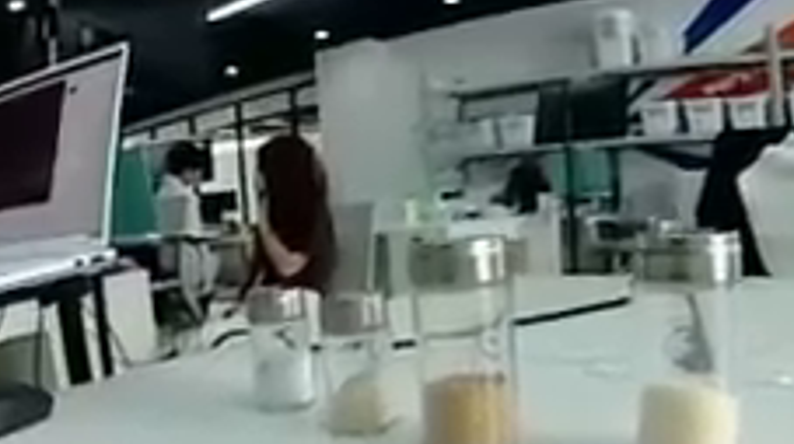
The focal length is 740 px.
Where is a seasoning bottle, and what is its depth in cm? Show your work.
Location: (459, 274)
Endpoints: (416, 354), (511, 347)
Span in the image = √((511 − 416)² + (354 − 347)²) = 95 px
True span ≈ 5.0 cm
Depth = focal length × true span / span in the image = 740 × 5.0 / 95 = 38.9 cm
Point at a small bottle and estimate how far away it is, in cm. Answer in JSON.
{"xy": [281, 337], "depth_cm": 52.2}
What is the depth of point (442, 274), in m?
0.384
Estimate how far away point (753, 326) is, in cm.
70.1
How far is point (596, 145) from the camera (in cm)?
387.0
